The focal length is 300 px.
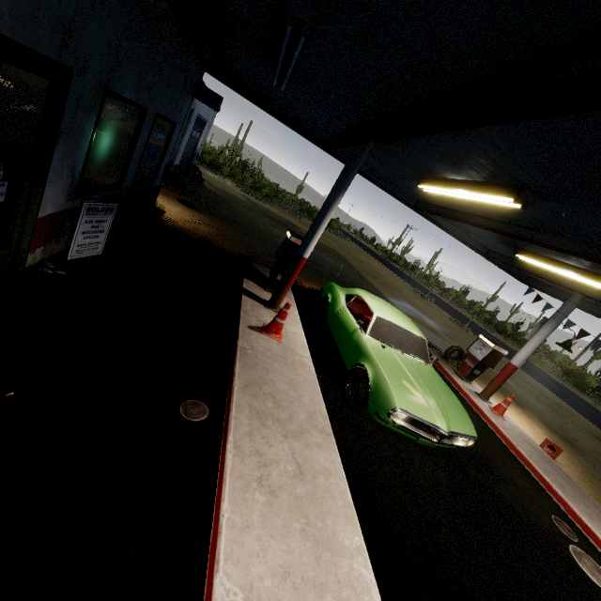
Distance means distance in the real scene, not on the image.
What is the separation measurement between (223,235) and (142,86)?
5952 millimetres

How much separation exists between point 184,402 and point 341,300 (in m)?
4.59

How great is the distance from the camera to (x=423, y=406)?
15.3 ft

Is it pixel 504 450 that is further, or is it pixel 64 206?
pixel 504 450

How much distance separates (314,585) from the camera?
2.38 m

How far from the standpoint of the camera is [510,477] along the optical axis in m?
6.14

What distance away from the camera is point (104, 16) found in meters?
3.35

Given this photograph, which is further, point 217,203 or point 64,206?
point 217,203

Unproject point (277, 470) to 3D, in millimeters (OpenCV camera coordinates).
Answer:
(-240, 1766, 3131)

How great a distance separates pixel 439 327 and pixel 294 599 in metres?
17.9

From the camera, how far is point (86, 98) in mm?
3689

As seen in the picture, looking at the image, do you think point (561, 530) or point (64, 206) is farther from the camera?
point (561, 530)

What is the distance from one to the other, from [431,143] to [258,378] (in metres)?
4.49

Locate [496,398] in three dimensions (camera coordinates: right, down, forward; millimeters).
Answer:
(6969, 3493, 10695)

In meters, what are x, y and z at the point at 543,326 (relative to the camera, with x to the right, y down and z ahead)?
(6.83, 0.73, 8.46)

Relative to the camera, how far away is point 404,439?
5.31 meters

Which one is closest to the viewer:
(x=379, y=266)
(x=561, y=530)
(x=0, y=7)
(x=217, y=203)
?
(x=0, y=7)

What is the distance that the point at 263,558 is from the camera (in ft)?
7.73

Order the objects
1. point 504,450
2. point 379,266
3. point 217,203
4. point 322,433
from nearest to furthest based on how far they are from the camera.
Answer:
1. point 322,433
2. point 504,450
3. point 217,203
4. point 379,266

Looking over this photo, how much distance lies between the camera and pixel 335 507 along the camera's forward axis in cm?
310

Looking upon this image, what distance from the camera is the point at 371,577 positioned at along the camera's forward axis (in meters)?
2.67

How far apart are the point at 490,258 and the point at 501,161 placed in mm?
8653

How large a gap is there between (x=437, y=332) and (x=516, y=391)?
4212mm
